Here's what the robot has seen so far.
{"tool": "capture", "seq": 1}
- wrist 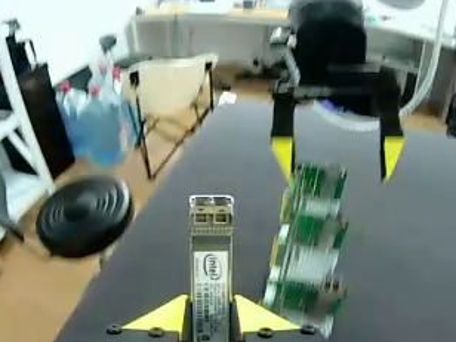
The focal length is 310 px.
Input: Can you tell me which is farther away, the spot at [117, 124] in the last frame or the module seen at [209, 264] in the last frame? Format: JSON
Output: {"answer": "spot at [117, 124] in the last frame"}
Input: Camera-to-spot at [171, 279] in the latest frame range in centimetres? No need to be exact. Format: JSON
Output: {"answer_cm": 39}
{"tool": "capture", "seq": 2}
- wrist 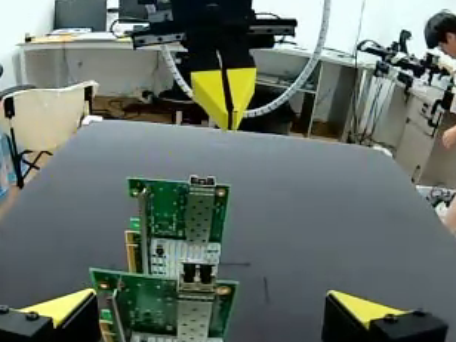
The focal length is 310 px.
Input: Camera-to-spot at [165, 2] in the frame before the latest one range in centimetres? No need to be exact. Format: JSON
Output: {"answer_cm": 297}
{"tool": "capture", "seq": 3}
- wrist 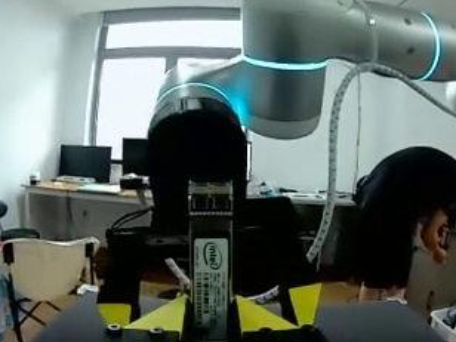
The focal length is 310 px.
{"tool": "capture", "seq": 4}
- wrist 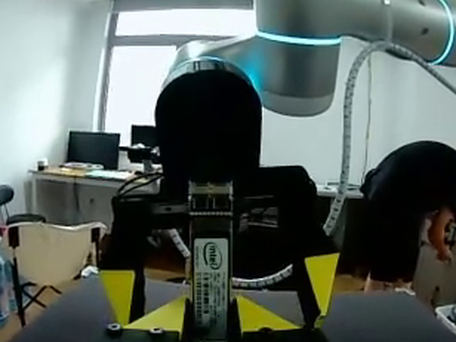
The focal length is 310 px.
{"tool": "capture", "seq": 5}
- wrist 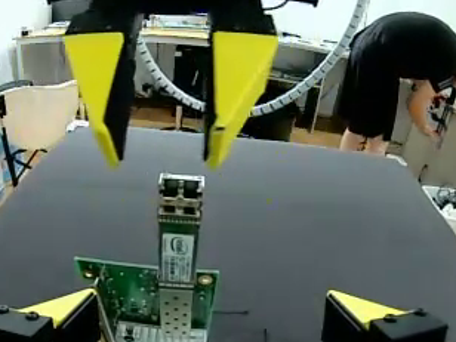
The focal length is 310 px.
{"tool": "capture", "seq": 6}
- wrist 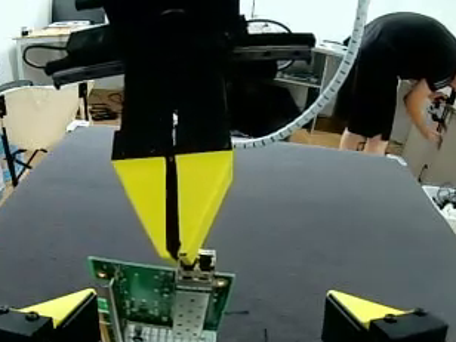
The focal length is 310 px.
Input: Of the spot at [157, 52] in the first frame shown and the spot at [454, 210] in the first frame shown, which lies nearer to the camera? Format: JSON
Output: {"answer": "spot at [454, 210] in the first frame shown"}
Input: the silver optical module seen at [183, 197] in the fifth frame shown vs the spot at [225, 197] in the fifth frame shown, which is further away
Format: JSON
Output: {"answer": "spot at [225, 197] in the fifth frame shown"}
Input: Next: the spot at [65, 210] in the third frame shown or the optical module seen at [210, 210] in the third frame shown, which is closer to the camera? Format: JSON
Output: {"answer": "optical module seen at [210, 210] in the third frame shown"}
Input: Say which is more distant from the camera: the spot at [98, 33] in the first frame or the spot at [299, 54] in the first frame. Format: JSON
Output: {"answer": "spot at [98, 33] in the first frame"}
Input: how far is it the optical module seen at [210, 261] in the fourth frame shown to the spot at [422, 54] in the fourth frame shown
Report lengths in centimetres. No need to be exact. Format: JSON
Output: {"answer_cm": 36}
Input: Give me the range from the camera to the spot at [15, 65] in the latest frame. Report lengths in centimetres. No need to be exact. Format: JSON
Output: {"answer_cm": 219}
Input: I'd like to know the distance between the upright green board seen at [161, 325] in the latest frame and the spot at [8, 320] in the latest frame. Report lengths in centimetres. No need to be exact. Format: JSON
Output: {"answer_cm": 10}
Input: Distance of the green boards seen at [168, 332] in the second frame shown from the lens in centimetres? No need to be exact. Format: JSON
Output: {"answer_cm": 14}
